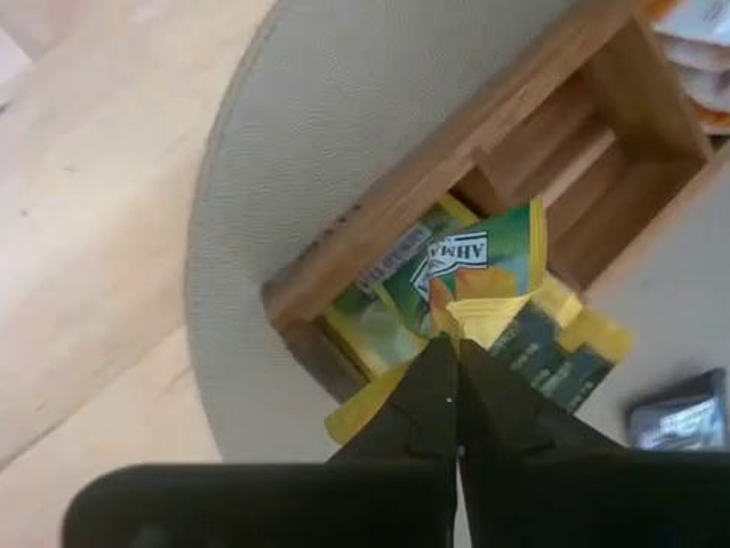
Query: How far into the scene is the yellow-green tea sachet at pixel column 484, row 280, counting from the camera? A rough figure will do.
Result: 12 centimetres
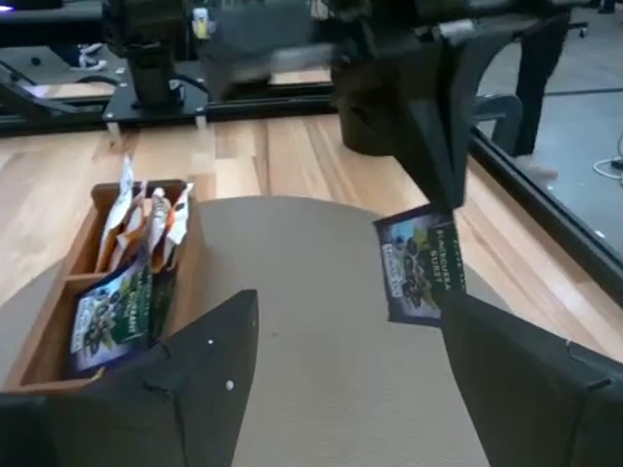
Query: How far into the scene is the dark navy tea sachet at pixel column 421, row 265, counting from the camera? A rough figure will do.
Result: 21 centimetres
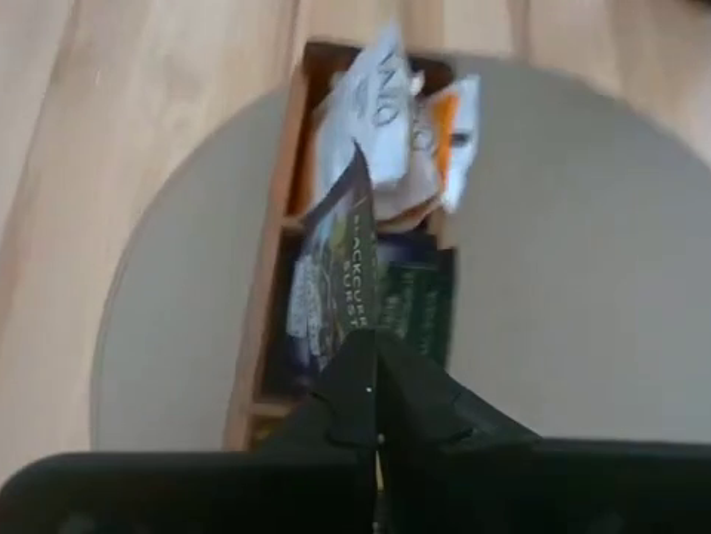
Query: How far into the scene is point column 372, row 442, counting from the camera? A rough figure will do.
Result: 6 centimetres
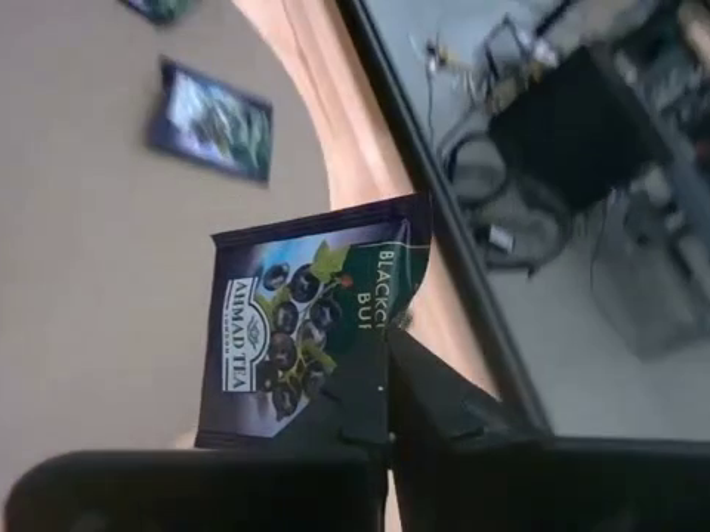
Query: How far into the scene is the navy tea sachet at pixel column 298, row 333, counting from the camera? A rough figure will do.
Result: 13 centimetres
